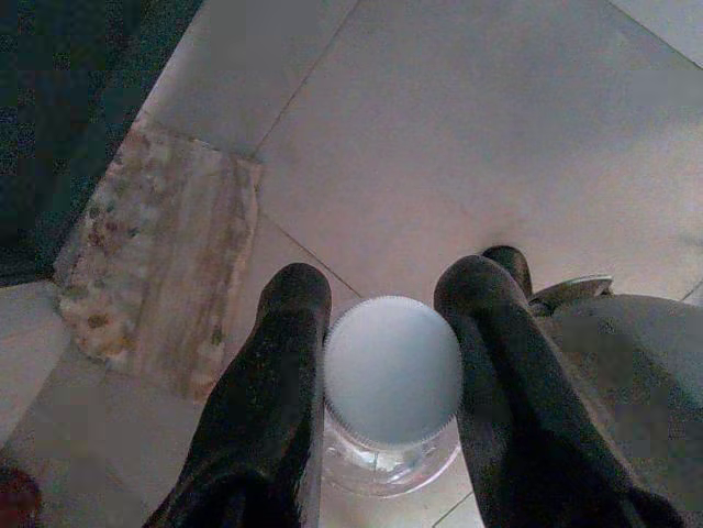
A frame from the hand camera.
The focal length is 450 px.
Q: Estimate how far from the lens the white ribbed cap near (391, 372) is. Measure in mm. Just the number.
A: 81
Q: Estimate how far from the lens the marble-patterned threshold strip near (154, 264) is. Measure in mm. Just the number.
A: 700
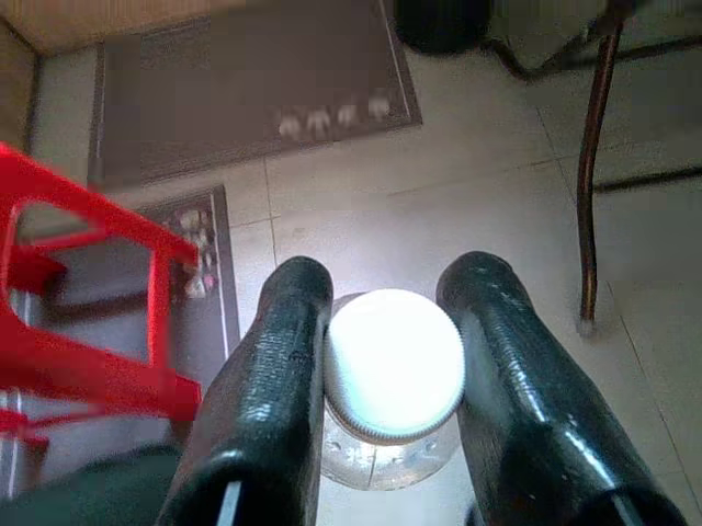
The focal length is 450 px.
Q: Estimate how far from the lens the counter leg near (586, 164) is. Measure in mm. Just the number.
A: 665
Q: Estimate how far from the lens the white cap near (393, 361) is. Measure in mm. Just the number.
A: 80
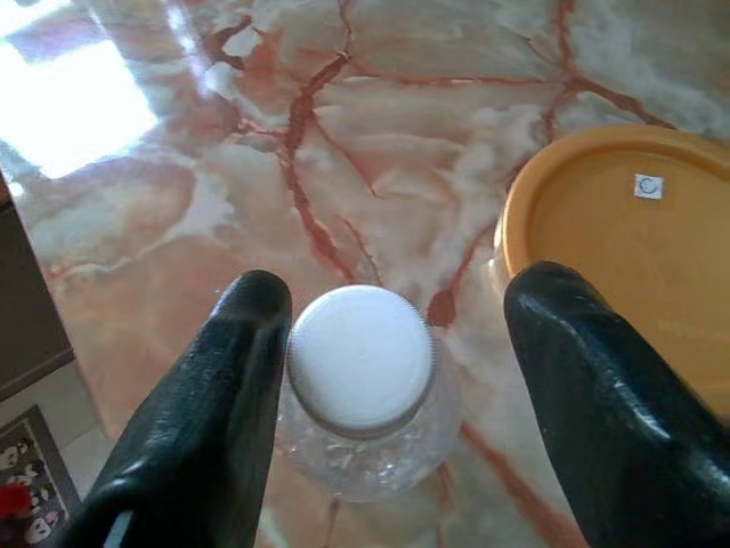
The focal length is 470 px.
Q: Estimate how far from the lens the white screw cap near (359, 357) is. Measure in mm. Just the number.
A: 94
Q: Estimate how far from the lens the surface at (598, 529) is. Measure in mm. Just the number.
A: 68
